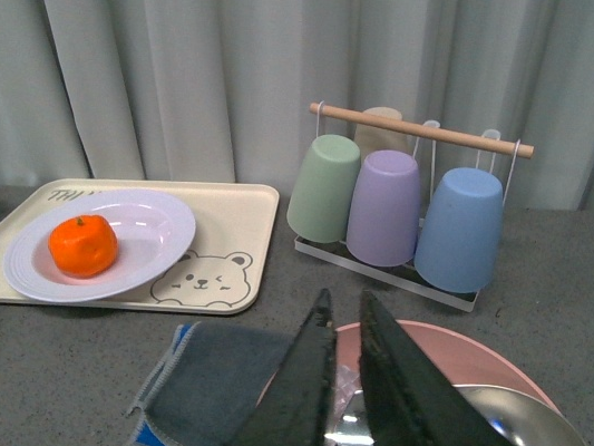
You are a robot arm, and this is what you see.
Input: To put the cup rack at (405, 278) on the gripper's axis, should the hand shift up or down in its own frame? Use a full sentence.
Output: To aim directly at the cup rack at (405, 278), the end effector must shift, in its own frame, down.
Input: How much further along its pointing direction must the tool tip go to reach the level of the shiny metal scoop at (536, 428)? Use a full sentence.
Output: The approach depth from the fingertips to the shiny metal scoop at (536, 428) is about 8.2cm.
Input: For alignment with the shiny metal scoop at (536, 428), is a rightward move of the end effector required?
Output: Yes.
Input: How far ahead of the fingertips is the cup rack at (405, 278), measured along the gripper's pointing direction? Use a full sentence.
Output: Depth-wise, along the approach, the cup rack at (405, 278) lies in front of the fingers by 32.6cm.
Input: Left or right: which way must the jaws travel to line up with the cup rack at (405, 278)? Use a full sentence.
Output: Relative to the end effector, the cup rack at (405, 278) falls on the right.
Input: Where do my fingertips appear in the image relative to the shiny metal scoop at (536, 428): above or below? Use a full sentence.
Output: In the image, the fingertips are above the shiny metal scoop at (536, 428).
